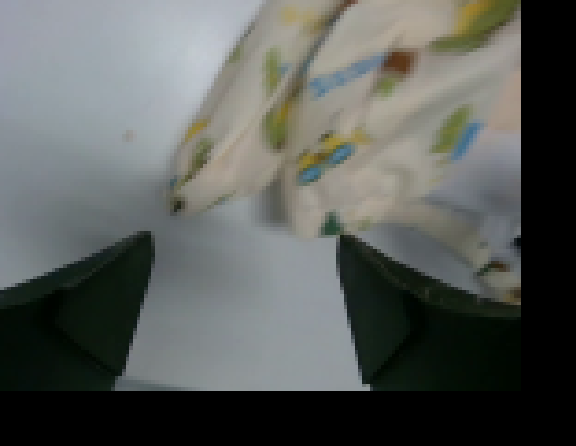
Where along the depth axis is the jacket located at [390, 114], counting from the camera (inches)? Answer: Approx. 9.1 in
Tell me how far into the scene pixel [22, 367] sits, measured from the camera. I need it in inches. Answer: Approx. 2.6 in
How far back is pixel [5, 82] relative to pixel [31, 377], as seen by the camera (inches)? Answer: Approx. 6.4 in
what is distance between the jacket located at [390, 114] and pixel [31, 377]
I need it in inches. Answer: Approx. 9.2 in
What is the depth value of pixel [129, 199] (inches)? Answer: Approx. 10.7 in
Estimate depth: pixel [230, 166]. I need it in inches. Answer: Approx. 9.0 in
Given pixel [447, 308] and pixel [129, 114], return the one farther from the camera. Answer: Pixel [129, 114]
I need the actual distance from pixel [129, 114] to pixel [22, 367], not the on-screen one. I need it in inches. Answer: Approx. 8.8 in
